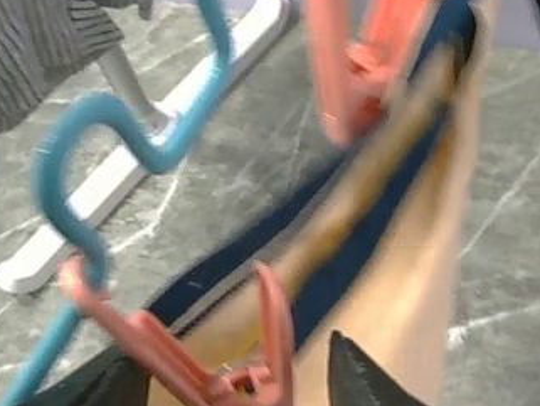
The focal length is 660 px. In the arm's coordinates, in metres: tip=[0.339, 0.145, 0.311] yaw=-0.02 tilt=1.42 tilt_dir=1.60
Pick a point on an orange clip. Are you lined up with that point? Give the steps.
Orange clip: pixel (239, 395)
Spot straight below the gripper: (239, 358)
Offset right in the picture ≈ 0.000 m
Offset up in the picture ≈ -0.009 m
Picture right, in the arm's axes = (cos(yaw), sin(yaw)) = (cos(-0.02), sin(-0.02)) = (1.000, -0.020)
Picture up, in the arm's axes = (-sin(yaw), cos(yaw)) = (0.020, 1.000)
Move = offset right × picture right + offset up × picture up = 0.000 × (1.000, -0.020) + (-0.009) × (0.020, 1.000) = (0.000, -0.009) m
Target = tip + move = (0.339, 0.145) + (0.000, -0.009) = (0.339, 0.136) m
Length of the move = √(0.000² + (-0.009)²) = 0.009 m
Lined up (within 0.02 m)? 0.009 < 0.02, so yes
